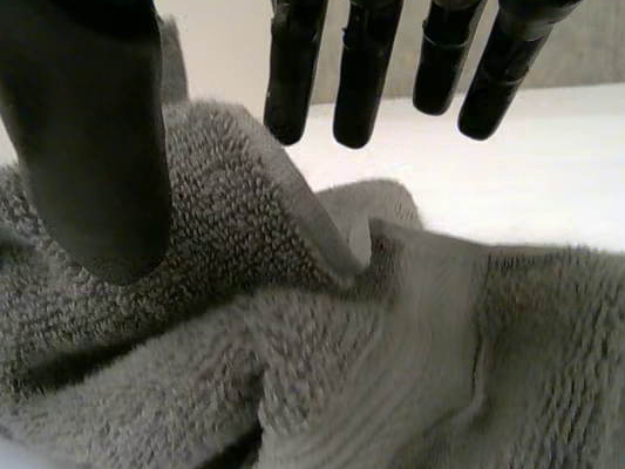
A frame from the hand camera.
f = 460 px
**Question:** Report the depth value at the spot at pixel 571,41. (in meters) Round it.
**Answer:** 0.59m

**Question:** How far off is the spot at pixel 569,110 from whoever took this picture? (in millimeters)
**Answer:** 499mm

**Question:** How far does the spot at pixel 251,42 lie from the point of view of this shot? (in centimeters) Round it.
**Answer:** 85cm

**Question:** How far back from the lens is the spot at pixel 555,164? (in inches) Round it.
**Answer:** 14in

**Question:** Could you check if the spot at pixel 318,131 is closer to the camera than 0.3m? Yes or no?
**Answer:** no

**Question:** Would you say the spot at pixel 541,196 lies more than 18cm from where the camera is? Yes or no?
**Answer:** yes

